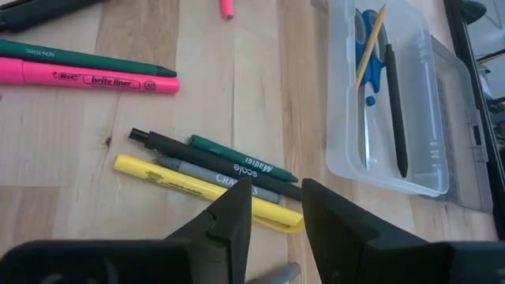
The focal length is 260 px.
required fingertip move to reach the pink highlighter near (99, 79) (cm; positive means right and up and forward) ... [-9.3, 4.0, 4.4]
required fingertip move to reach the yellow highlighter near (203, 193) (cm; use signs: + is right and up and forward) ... [-4.1, -2.7, 3.9]
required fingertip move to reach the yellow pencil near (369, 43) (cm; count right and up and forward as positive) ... [10.9, 6.0, 18.8]
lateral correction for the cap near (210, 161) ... left
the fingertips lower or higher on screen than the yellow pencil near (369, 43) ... lower
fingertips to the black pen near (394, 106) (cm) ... 22.0
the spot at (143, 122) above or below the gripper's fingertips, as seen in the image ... above
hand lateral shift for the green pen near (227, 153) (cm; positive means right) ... -2.8
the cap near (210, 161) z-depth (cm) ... 16.0
